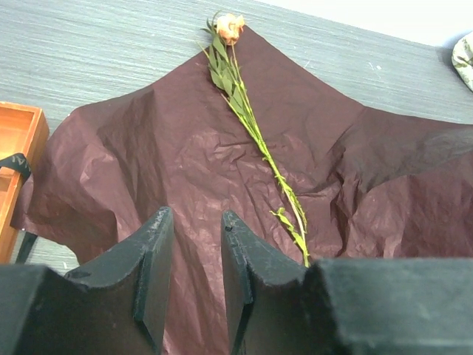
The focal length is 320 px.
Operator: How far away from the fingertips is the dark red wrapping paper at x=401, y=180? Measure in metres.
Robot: 0.328 m
